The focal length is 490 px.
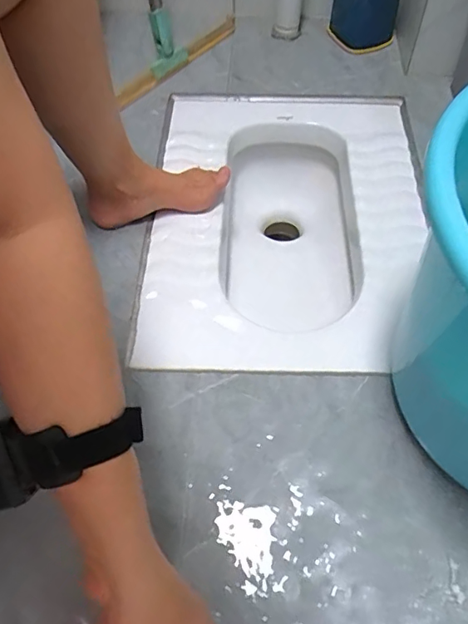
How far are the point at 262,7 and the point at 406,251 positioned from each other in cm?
64.0

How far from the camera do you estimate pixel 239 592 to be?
19.45 inches

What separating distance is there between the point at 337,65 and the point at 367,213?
0.376 m

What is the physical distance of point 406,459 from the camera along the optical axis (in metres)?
0.532

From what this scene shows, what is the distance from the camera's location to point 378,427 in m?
0.552

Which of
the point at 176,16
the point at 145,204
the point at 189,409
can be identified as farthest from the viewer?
the point at 176,16

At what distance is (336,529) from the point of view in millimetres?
505

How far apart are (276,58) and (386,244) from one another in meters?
0.514

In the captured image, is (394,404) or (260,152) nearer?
(394,404)

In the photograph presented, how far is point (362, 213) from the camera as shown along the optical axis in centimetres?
75.4

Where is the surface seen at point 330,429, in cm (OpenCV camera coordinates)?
(10.9, 13.1, 55.7)

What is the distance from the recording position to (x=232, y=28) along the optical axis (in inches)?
38.76

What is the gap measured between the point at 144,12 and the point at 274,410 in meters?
0.823

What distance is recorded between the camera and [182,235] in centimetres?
72.3

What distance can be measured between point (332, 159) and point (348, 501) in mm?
595

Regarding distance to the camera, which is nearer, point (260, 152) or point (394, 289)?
point (394, 289)

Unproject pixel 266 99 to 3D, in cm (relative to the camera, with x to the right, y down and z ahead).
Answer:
(5.9, -38.9, 87.6)

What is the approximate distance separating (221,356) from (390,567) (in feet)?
0.955

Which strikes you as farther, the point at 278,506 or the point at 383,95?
the point at 383,95

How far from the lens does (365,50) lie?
924 mm

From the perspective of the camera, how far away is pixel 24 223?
26.8 centimetres

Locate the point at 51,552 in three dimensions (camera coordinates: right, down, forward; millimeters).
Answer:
(-188, 247, 529)

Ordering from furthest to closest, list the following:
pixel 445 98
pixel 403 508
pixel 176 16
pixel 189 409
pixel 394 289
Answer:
pixel 176 16
pixel 445 98
pixel 394 289
pixel 189 409
pixel 403 508
